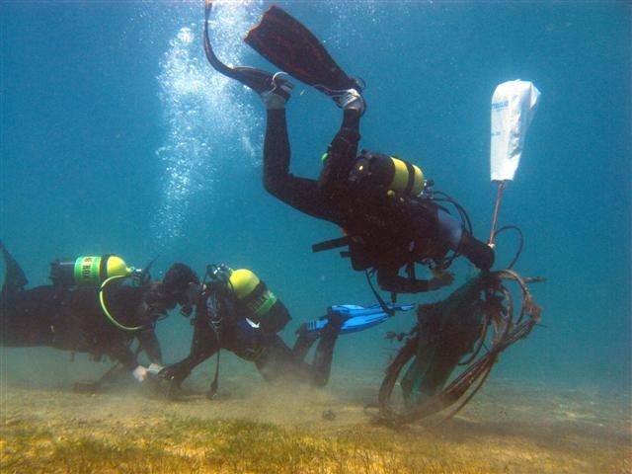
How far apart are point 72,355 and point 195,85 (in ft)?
93.3

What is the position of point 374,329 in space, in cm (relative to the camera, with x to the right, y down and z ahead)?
(880, 1383, 5297)

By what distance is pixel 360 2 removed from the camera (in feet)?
81.9

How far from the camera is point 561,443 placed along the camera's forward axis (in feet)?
14.8

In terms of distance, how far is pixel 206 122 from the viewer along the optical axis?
121 feet

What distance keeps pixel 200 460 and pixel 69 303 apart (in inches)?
209

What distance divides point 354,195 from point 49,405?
5920 millimetres

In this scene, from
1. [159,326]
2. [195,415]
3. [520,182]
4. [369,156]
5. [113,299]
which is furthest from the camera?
[520,182]

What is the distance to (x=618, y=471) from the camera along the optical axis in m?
3.54

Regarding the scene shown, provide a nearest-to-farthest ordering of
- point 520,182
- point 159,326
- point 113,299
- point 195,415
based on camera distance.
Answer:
point 195,415
point 113,299
point 159,326
point 520,182

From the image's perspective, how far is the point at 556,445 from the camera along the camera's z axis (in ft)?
14.3

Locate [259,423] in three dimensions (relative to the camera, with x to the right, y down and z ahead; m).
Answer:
(-0.74, 2.41, 4.59)

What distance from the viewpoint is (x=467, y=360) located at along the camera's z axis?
4.67m

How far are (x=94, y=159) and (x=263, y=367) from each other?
85840mm

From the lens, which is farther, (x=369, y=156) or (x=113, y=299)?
(x=113, y=299)

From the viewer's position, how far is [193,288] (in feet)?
20.6

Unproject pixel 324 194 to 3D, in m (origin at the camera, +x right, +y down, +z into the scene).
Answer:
(0.10, -0.53, 4.35)

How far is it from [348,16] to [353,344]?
27.5 m

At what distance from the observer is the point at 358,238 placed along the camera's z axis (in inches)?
180

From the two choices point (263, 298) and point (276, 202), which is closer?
point (263, 298)

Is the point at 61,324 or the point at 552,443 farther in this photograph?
the point at 61,324

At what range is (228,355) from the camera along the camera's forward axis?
18844 mm

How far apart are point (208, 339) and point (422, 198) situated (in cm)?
446
